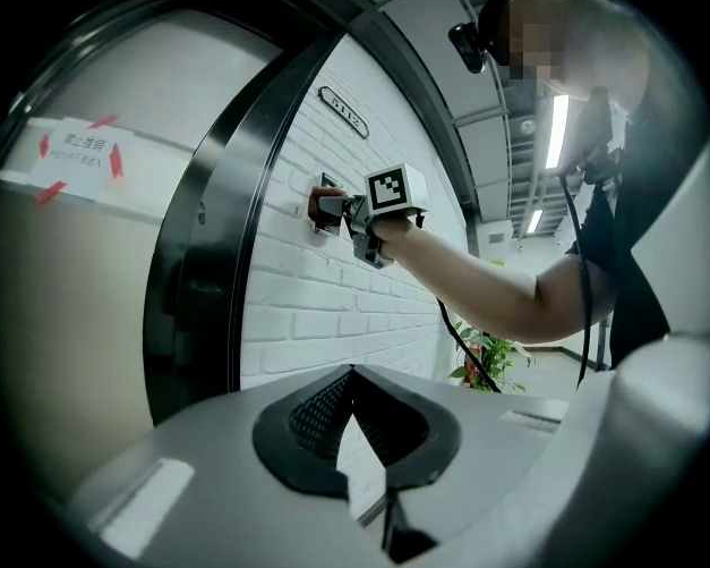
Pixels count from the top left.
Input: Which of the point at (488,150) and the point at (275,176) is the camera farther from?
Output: point at (488,150)
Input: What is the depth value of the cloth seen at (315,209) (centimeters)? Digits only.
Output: 32
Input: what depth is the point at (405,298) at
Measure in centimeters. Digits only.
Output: 73
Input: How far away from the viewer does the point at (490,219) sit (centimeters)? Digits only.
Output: 327
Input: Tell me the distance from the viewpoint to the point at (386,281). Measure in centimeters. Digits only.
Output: 61
